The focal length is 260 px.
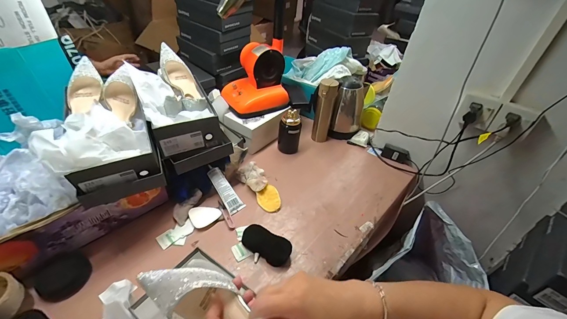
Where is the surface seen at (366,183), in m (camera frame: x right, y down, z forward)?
(0.279, 0.079, 0.877)

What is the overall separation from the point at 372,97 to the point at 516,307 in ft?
3.165

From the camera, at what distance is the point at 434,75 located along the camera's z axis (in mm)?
912

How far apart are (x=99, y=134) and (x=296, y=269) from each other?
50.7cm

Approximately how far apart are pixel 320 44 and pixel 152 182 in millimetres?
1042

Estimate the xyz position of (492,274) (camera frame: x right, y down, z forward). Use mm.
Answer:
(717, 394, 898)

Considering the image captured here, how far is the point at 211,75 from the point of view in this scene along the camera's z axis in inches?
46.74

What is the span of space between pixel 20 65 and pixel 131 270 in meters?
0.535

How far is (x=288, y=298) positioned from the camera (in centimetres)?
27.6

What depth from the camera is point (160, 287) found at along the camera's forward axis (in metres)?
0.345

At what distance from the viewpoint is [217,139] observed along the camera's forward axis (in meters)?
0.697

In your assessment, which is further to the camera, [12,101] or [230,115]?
[230,115]

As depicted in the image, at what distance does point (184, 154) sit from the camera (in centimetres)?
67.8

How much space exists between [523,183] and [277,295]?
0.848 meters

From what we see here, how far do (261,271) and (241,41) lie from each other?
954 millimetres

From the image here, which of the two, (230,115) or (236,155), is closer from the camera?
(236,155)

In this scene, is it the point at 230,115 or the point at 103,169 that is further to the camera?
the point at 230,115

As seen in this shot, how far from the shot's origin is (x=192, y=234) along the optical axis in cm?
67.8

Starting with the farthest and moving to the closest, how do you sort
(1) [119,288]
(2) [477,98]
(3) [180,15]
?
(3) [180,15], (2) [477,98], (1) [119,288]

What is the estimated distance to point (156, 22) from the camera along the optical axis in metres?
2.059

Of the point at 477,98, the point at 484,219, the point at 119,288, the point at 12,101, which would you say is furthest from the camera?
the point at 484,219

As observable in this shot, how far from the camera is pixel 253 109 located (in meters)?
0.914

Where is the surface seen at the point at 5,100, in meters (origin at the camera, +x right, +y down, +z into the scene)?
(-0.647, -0.138, 0.611)
